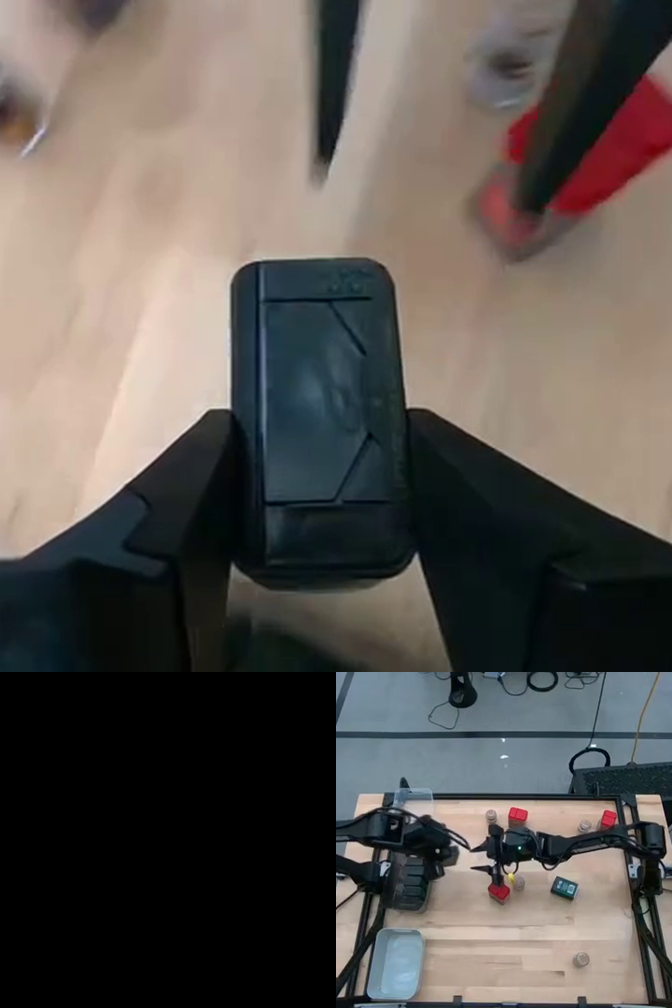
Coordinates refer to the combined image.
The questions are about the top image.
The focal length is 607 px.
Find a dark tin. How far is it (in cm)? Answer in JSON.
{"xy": [320, 412], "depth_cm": 9.9}
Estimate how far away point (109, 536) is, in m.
0.063
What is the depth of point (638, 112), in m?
0.240
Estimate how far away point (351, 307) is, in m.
0.107
